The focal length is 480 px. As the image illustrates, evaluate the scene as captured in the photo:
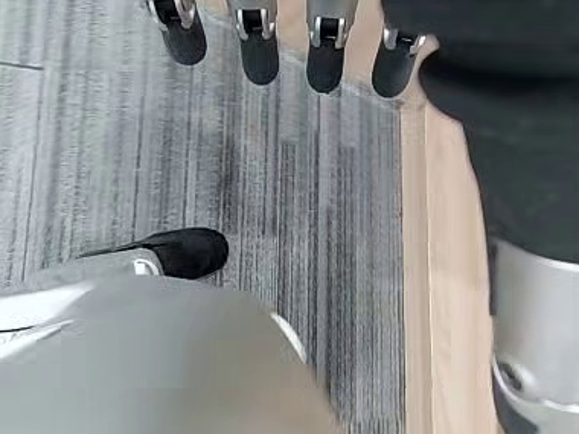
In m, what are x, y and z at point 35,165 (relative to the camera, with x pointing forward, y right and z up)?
(0.566, -0.302, 0.062)

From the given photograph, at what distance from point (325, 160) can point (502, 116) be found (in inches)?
24.97

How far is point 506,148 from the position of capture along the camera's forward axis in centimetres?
6.7

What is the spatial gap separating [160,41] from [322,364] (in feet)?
1.604

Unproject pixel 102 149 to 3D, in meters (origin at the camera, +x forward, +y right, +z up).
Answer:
(0.591, -0.233, 0.084)

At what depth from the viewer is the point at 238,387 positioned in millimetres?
164

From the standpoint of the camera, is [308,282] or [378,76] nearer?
[378,76]

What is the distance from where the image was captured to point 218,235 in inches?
24.52

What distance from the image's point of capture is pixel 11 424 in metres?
0.137

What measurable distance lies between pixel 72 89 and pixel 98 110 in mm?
39

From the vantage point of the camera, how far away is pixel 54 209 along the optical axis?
0.569m

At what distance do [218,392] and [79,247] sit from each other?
475 mm

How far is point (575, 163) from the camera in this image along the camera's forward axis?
2.44 inches

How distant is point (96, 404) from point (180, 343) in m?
0.041

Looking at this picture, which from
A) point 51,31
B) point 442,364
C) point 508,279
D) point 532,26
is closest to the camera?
point 532,26

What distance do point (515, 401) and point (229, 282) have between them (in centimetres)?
55.1

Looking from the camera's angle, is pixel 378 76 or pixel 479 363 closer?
pixel 378 76

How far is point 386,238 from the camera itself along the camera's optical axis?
71.8 cm

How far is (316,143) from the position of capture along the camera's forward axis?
69.1 centimetres

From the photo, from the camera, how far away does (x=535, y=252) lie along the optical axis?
0.251 feet

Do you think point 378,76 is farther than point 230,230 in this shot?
No

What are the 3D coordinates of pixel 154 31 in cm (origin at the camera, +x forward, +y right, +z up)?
(62.4, -18.0, 24.8)

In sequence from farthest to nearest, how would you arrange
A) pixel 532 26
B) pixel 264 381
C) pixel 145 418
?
1. pixel 264 381
2. pixel 145 418
3. pixel 532 26
